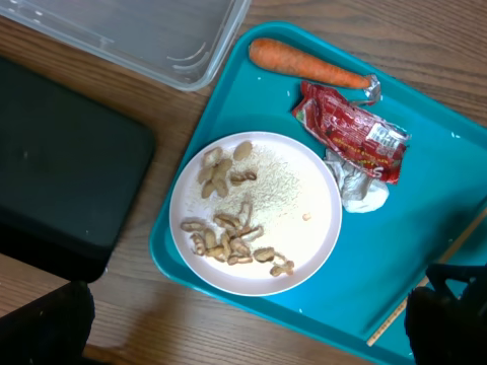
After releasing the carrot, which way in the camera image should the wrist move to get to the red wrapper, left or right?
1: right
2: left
1: right
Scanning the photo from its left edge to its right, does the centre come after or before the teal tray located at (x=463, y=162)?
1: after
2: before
2: before
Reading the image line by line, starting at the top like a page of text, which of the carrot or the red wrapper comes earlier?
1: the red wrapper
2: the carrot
2: the carrot
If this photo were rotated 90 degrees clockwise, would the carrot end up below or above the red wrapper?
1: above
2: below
1: above
